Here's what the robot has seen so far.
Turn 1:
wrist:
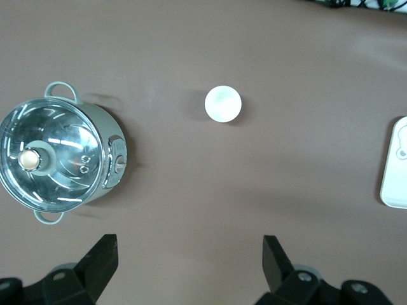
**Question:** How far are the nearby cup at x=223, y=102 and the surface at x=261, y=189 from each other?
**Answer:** approximately 9.5 inches

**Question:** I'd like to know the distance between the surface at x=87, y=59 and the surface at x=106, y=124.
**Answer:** approximately 7.9 inches

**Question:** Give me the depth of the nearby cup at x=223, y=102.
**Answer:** approximately 21.3 inches

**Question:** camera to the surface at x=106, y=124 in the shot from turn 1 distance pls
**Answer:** approximately 21.6 inches

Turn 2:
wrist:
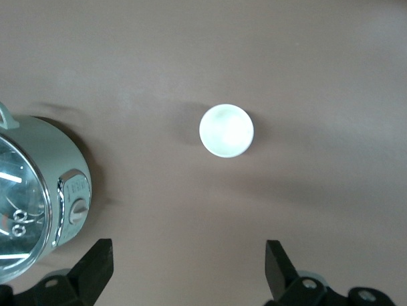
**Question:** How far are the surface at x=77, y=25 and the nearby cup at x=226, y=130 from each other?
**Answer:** approximately 12.5 inches

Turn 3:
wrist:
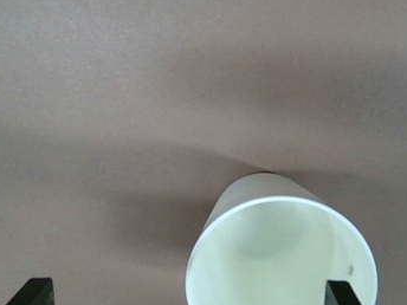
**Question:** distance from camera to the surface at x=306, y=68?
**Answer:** approximately 9.8 inches

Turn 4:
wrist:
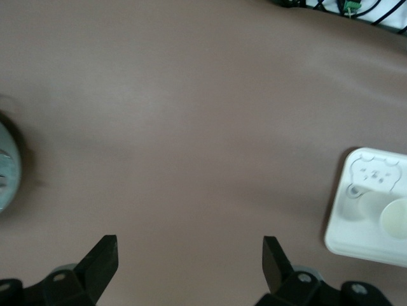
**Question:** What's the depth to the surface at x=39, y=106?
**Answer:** approximately 19.2 inches

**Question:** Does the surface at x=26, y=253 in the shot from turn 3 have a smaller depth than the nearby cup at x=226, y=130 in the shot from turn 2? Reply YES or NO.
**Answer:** YES

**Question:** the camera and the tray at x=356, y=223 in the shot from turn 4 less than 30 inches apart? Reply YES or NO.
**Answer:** YES

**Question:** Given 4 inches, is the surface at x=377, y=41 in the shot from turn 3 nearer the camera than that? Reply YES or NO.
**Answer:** NO

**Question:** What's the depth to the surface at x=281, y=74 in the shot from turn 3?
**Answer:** approximately 9.9 inches

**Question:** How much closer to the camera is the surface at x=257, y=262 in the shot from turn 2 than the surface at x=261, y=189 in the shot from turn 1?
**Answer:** 5.1 inches

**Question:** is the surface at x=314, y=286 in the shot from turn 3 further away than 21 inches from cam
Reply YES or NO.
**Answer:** NO

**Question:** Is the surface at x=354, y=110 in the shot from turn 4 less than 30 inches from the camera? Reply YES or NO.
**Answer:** YES

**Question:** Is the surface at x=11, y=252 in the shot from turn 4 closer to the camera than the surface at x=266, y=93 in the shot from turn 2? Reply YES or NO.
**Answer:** NO

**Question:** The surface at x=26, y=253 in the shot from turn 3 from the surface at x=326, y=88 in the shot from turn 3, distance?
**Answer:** approximately 7.8 inches

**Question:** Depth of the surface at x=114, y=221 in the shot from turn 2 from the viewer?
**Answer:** approximately 19.6 inches

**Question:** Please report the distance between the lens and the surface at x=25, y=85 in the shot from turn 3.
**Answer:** approximately 10.1 inches

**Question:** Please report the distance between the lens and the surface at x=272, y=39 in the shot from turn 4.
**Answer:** approximately 18.2 inches

